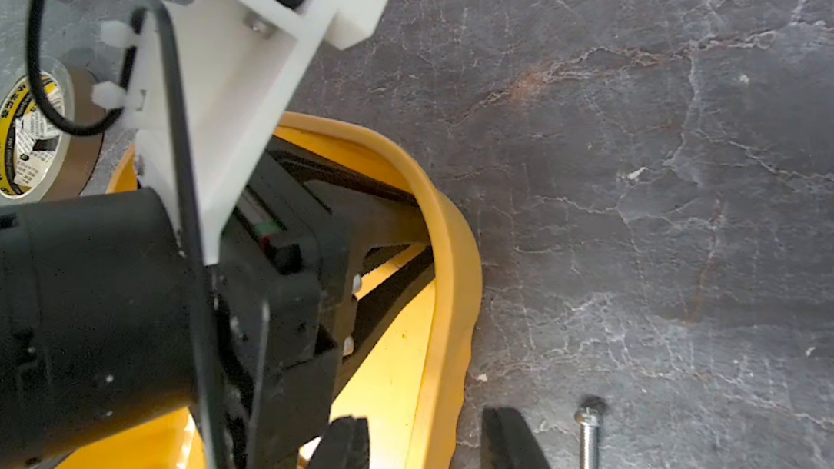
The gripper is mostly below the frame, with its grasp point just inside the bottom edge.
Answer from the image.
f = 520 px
Query: Which is more near to the fingers, the screw at x=586, y=414 or the tape roll?
A. the tape roll B. the screw
Result: B.
